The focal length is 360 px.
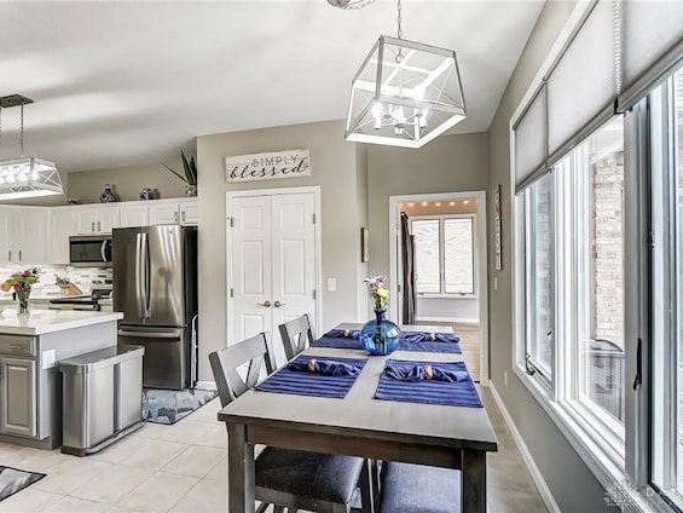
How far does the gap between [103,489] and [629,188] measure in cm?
303

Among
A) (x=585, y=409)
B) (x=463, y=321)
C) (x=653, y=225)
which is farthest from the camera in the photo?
(x=463, y=321)

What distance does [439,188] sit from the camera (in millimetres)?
3999

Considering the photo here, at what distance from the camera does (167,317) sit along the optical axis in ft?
12.8

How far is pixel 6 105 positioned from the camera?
10.2 ft

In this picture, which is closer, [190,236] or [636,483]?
[636,483]

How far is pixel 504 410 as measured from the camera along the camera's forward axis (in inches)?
118

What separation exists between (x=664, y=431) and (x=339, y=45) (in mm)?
2440

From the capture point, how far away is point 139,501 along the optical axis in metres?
2.05

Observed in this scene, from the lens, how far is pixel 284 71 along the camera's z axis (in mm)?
2628

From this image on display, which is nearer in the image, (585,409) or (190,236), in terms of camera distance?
(585,409)

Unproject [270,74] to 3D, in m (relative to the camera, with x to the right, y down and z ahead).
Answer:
(-0.52, -1.35, 2.67)

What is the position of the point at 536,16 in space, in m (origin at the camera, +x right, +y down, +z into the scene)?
(1.07, -1.32, 1.94)

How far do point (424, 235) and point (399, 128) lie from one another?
237 inches

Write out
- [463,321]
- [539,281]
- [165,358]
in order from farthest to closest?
1. [463,321]
2. [165,358]
3. [539,281]

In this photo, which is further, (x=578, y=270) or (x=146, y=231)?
(x=146, y=231)

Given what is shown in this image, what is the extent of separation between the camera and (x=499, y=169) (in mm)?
3196

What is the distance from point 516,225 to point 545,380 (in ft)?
3.57

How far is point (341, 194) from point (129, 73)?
1935 millimetres

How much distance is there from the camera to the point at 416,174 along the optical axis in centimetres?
407

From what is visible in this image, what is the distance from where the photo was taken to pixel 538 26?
6.43ft

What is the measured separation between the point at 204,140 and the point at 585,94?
366cm

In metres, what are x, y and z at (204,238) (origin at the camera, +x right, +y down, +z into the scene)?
(-1.50, -0.20, 3.99)
